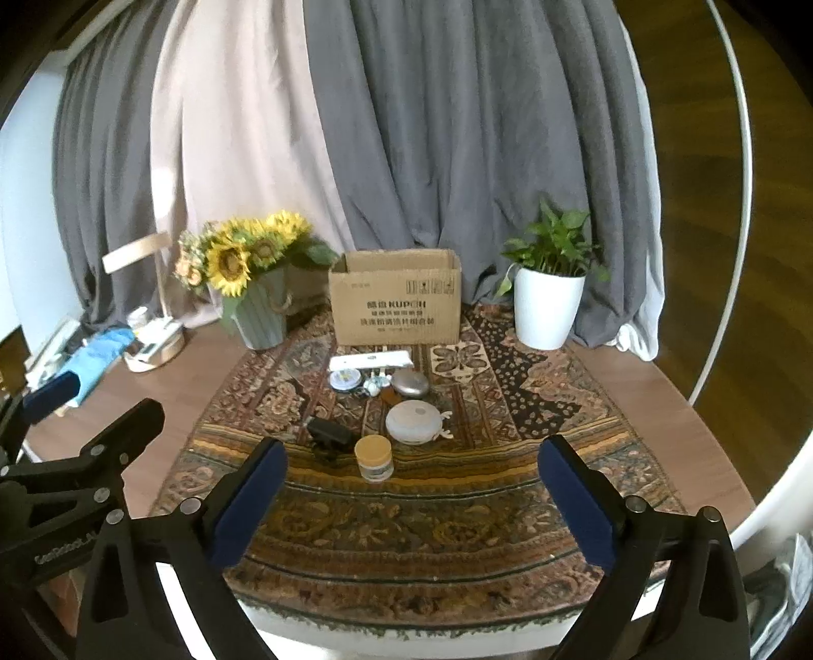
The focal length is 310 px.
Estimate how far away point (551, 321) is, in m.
0.539
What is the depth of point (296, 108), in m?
0.501
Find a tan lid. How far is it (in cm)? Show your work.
Pixel: (373, 458)
Edge pixels: (355, 452), (391, 450)
Size in the image = √((391 - 355)² + (452 - 450)²) = 36 px
Physical size ≈ 4.0 cm
Distance = focal length · physical size / size in the image = 310 · 4.0 / 36 = 34.4 cm
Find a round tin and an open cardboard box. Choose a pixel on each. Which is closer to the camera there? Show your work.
Round tin: at (345, 380), depth ≈ 47.6 cm
Open cardboard box: at (395, 304), depth ≈ 54.8 cm
Depths: 47.6 < 54.8
Answer: round tin
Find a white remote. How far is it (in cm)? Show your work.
Pixel: (370, 362)
Edge pixels: (329, 364), (411, 358)
Size in the image = √((411 - 329)² + (364 - 358)²) = 82 px
Physical size ≈ 14.2 cm
Distance = focal length · physical size / size in the image = 310 · 14.2 / 82 = 53.7 cm
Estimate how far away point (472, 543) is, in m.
0.259
